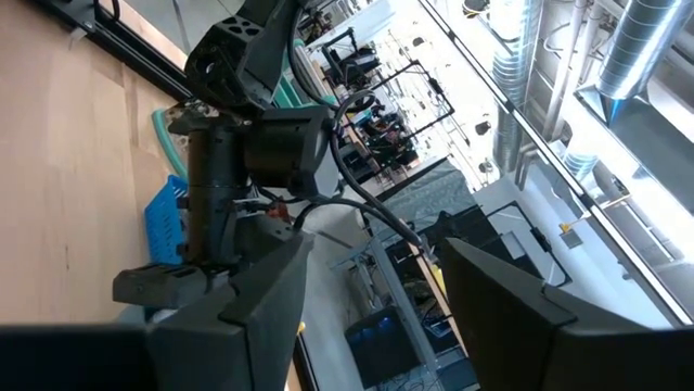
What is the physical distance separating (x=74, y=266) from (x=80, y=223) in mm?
46

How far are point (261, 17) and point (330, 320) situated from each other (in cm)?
271.3

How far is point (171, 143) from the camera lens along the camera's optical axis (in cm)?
50.9

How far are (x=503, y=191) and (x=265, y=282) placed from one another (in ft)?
15.453

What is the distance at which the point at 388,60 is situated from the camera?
186.19 inches

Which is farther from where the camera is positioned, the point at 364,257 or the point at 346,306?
the point at 364,257

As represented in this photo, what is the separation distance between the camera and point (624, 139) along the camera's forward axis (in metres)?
2.697

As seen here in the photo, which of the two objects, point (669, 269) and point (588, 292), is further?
point (588, 292)

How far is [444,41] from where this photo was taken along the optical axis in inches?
178.82

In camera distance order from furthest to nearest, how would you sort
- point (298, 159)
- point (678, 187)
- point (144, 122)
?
1. point (678, 187)
2. point (144, 122)
3. point (298, 159)

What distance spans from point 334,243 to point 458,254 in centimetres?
381.1

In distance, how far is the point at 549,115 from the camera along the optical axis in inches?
152.87

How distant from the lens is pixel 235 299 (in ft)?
0.217

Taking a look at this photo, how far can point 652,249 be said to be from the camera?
3.377 metres

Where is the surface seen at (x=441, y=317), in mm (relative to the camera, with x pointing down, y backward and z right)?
(1068, -3016, 826)

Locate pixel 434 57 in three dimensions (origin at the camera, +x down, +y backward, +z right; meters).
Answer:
(-1.769, -4.575, 1.155)

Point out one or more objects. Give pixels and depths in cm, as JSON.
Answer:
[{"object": "blue tray", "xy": [166, 222], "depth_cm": 37.6}, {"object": "wooden table", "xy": [65, 142], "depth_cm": 35.9}]

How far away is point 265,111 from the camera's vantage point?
307 millimetres
